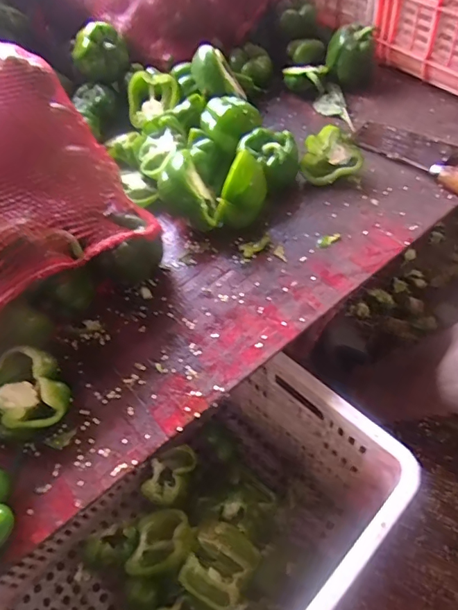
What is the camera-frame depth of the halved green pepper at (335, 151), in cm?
68.1
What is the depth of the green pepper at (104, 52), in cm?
78.4
